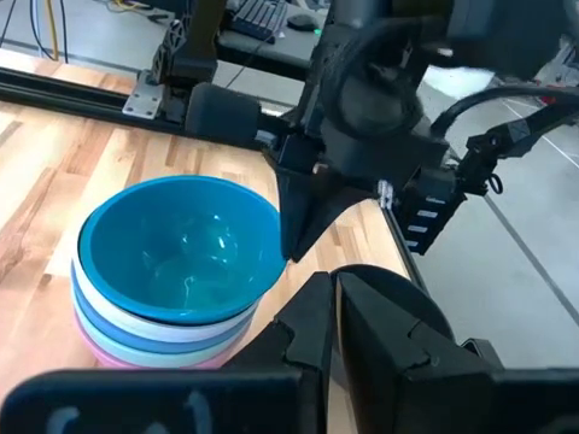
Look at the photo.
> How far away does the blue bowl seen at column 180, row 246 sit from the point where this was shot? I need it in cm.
33.9cm
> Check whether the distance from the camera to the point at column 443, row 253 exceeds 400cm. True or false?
false
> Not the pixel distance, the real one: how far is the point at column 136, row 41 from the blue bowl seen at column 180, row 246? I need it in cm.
298.6cm
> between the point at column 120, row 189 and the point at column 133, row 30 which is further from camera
the point at column 133, row 30
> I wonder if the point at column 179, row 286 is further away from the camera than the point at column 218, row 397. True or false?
true
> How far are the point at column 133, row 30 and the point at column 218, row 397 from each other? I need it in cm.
346.0cm
